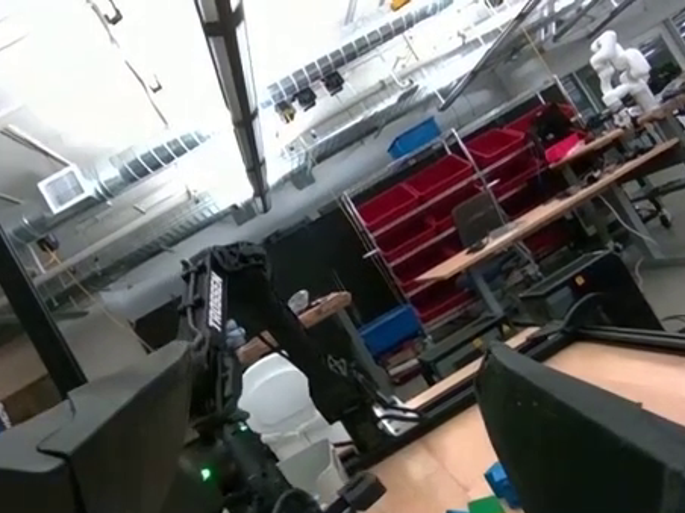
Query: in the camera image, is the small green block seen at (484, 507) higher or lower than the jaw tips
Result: Lower
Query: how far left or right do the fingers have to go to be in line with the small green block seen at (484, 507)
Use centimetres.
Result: Right by 17.3 centimetres
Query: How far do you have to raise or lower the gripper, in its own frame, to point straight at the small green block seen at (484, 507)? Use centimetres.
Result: Down by 32.0 centimetres
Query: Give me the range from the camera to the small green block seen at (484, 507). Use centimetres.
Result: 46.8 centimetres
